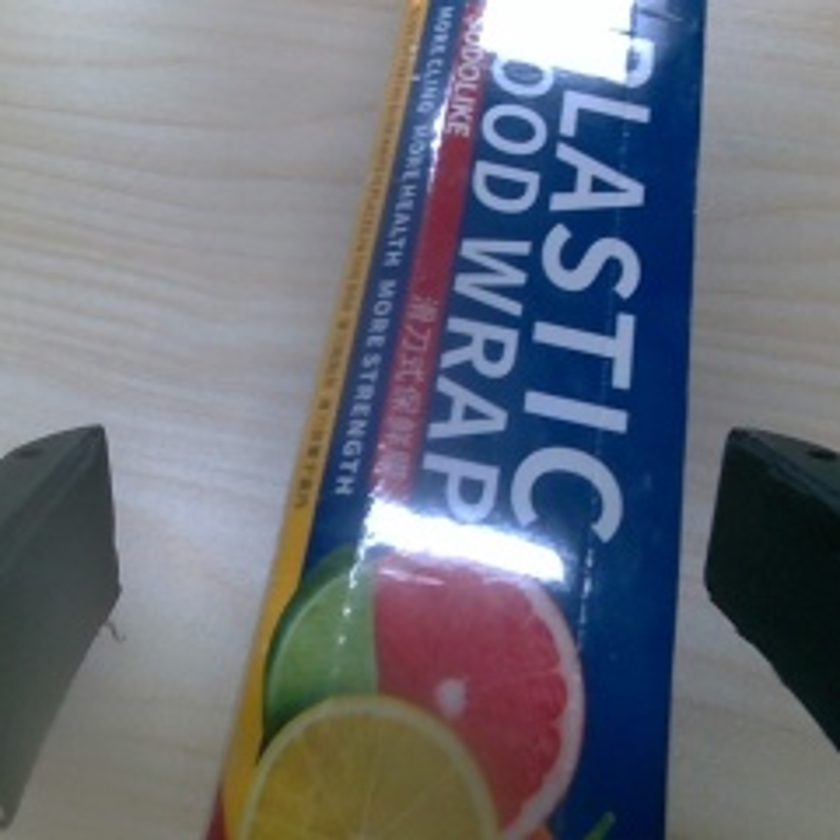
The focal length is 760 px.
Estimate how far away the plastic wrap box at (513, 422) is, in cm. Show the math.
Real span ≈ 4.8 cm
Edge pixels: (308, 411), (682, 432)
Span in pixels = sqrt((682 - 308)^2 + (432 - 411)^2) = 375 px
Distance = focal length * real span / span in pixels = 760 * 4.8 / 375 = 9.7 cm
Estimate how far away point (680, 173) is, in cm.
10.9
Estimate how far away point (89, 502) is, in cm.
9.2
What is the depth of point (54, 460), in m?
0.09
